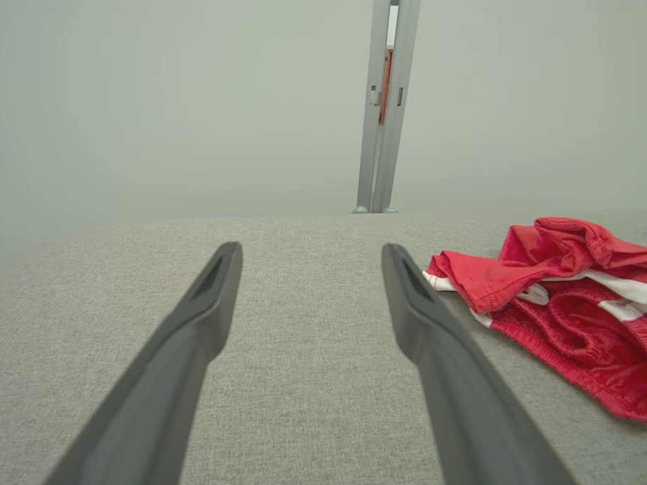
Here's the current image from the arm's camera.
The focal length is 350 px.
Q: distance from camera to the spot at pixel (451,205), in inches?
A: It's 32.9 inches away.
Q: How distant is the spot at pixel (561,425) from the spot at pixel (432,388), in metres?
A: About 0.222 metres.
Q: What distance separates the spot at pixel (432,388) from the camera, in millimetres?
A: Its depth is about 74 millimetres.
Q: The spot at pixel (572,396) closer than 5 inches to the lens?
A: no
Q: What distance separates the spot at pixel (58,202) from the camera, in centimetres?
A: Somewhere near 72.3 centimetres.
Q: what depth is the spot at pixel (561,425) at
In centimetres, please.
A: That's 23.1 centimetres.
